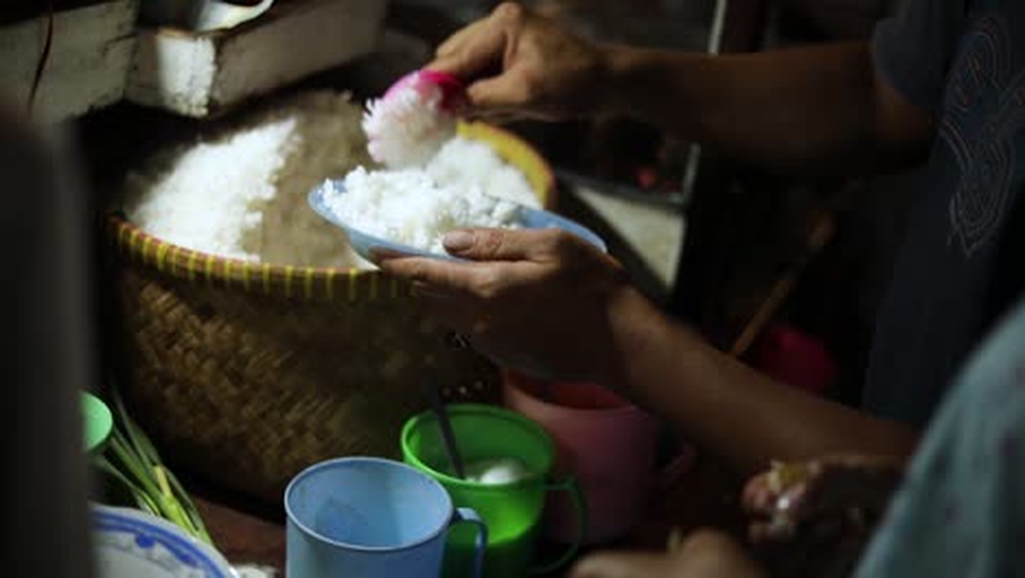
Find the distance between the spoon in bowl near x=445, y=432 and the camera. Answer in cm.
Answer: Around 105.0 centimeters
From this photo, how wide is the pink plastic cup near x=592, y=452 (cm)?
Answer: Around 8.9 centimeters
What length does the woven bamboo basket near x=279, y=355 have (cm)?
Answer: Around 28.6 centimeters
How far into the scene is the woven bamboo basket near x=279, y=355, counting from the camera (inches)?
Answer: Around 40.7 inches
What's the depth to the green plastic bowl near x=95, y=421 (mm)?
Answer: Around 947 millimeters
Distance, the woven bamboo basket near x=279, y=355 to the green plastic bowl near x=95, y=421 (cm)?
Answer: Around 12.9 centimeters
